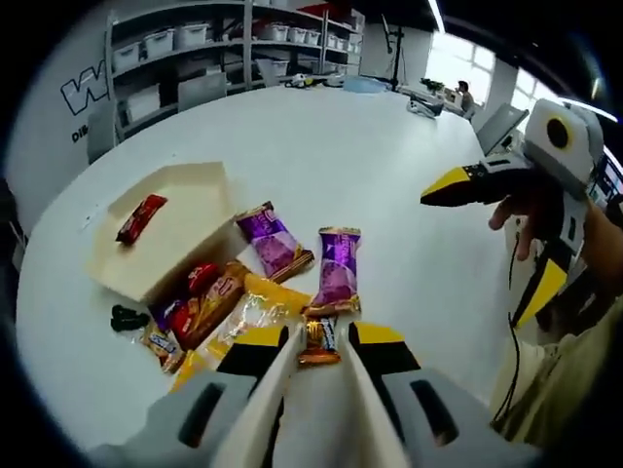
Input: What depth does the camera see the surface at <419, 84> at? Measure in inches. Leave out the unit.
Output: 95.3
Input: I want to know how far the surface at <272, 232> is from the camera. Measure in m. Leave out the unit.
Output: 0.178
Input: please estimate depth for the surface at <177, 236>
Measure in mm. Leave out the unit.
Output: 186
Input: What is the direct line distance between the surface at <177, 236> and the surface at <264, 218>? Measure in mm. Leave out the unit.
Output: 102
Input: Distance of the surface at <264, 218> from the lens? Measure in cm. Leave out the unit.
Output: 18.8
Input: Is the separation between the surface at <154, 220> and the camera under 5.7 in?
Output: no
